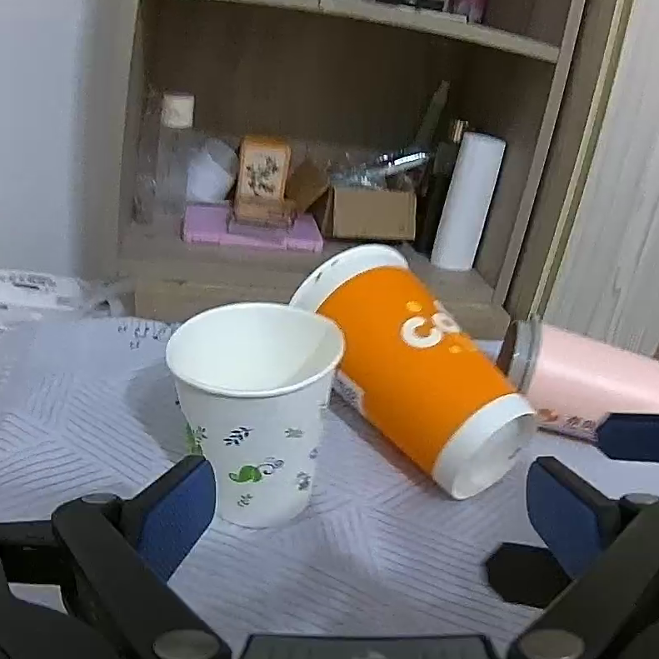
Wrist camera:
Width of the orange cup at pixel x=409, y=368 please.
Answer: Approximately 6.8 cm
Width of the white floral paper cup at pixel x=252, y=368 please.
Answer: Approximately 5.9 cm
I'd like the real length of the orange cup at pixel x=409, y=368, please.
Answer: Approximately 15.2 cm
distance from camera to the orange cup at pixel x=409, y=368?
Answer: Approximately 30.8 cm
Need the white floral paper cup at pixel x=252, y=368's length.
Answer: Approximately 9.7 cm
